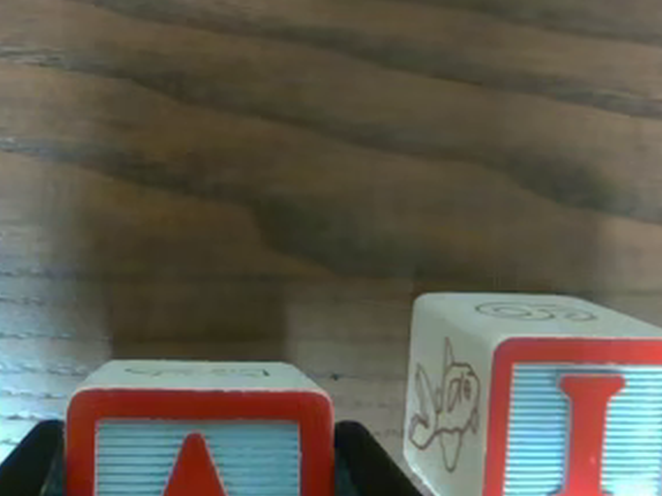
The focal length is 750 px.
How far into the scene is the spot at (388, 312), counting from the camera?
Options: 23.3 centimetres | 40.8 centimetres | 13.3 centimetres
13.3 centimetres
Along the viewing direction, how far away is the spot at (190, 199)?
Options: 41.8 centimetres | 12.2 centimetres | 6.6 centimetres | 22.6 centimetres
12.2 centimetres
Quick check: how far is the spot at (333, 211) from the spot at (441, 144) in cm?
2.2 centimetres
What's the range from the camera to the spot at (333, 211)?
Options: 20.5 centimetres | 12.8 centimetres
12.8 centimetres
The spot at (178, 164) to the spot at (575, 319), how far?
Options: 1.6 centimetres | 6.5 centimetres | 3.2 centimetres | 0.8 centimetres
6.5 centimetres
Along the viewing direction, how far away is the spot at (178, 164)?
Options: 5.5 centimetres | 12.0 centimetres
12.0 centimetres
